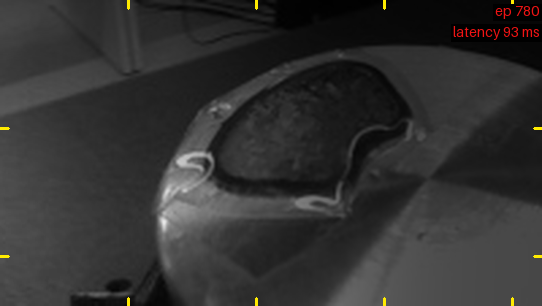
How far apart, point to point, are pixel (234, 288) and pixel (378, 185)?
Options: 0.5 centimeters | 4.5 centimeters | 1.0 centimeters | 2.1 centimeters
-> 2.1 centimeters
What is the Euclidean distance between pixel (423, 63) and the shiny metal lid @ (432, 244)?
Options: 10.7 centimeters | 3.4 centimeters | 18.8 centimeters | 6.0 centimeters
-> 3.4 centimeters
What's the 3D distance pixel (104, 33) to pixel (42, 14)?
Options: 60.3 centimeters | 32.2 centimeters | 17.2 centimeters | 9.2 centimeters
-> 32.2 centimeters
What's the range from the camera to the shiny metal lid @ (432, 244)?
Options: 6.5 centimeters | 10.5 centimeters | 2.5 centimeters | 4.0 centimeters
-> 6.5 centimeters
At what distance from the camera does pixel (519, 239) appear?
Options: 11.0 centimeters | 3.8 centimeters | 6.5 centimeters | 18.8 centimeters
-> 6.5 centimeters
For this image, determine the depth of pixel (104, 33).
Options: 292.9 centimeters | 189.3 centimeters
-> 189.3 centimeters
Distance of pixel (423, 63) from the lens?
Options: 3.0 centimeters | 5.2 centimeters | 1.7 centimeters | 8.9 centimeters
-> 8.9 centimeters
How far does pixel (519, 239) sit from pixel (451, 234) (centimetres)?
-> 0.8 centimeters
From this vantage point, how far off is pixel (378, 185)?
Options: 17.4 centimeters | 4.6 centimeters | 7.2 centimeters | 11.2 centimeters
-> 7.2 centimeters
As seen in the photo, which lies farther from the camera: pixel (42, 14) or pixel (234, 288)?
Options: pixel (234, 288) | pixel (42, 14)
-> pixel (42, 14)
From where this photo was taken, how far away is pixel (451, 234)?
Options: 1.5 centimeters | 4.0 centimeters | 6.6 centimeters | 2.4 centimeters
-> 6.6 centimeters
